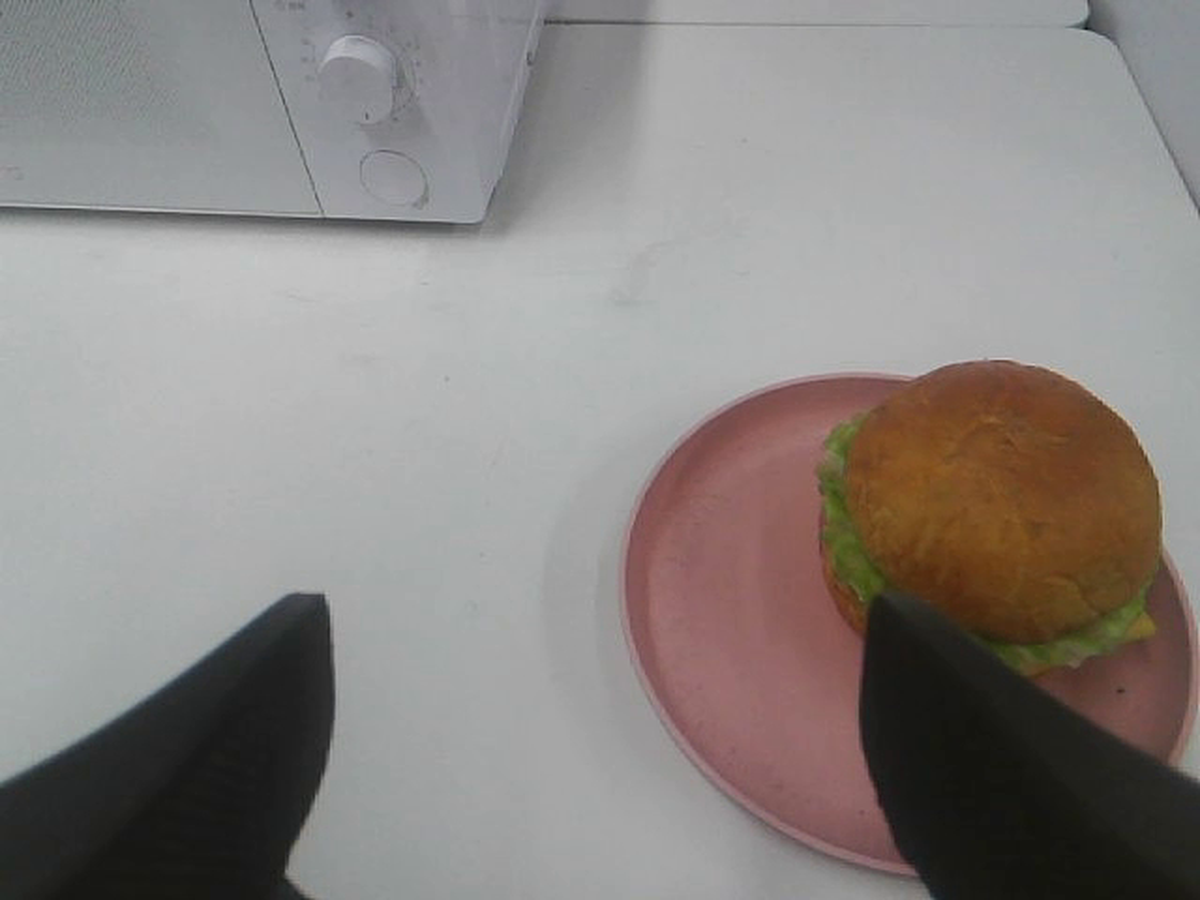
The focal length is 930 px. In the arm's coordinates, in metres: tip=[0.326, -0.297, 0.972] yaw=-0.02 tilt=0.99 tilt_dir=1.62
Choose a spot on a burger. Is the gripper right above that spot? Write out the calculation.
Burger: pixel (994, 512)
Where the gripper would land: below the picture
Error right in the picture ≈ 0.117 m
Error up in the picture ≈ 0.106 m
Picture right, in the arm's axes = (cos(yaw), sin(yaw)) = (cos(-0.02), sin(-0.02)) = (1.000, -0.020)
Picture up, in the arm's axes = (-sin(yaw), cos(yaw)) = (0.020, 1.000)
Move = error right × picture right + error up × picture up = 0.117 × (1.000, -0.020) + 0.106 × (0.020, 1.000) = (0.119, 0.104) m
New position = tip + move = (0.326, -0.297) + (0.119, 0.104) = (0.445, -0.193) m
Length of the move = √(0.119² + 0.104²) = 0.158 m
Lined up (within 0.02 m)? 0.158 ≥ 0.02, so no
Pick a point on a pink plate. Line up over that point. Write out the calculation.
Pink plate: pixel (732, 600)
Where the gripper would land: below the picture
Error right in the picture ≈ 0.035 m
Error up in the picture ≈ 0.114 m
Picture right, in the arm's axes = (cos(yaw), sin(yaw)) = (cos(-0.02), sin(-0.02)) = (1.000, -0.020)
Picture up, in the arm's axes = (-sin(yaw), cos(yaw)) = (0.020, 1.000)
Move = error right × picture right + error up × picture up = 0.035 × (1.000, -0.020) + 0.114 × (0.020, 1.000) = (0.037, 0.113) m
New position = tip + move = (0.326, -0.297) + (0.037, 0.113) = (0.363, -0.184) m
Length of the move = √(0.037² + 0.113²) = 0.119 m
Lined up to begin with (within 0.02 m)? 0.119 ≥ 0.02, so no
